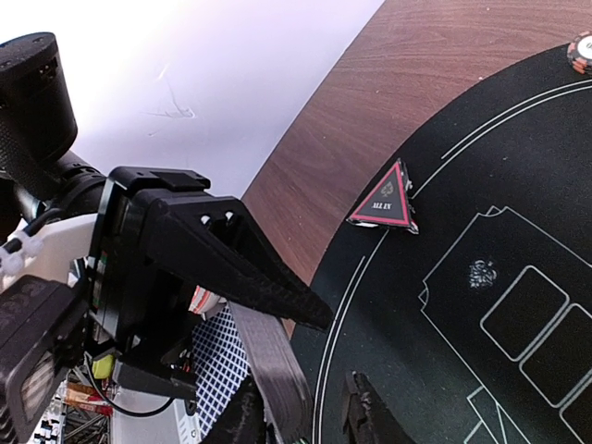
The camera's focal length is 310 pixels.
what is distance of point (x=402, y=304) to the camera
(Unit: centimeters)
Approximately 19.9 cm.

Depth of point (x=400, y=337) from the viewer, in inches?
About 7.5 in.

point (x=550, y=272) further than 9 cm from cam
yes

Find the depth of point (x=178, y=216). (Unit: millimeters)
Estimated at 103 mm.

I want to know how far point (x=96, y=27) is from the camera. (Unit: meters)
It's about 0.346 m away.

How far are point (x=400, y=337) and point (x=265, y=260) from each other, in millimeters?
That's roughly 112 mm.

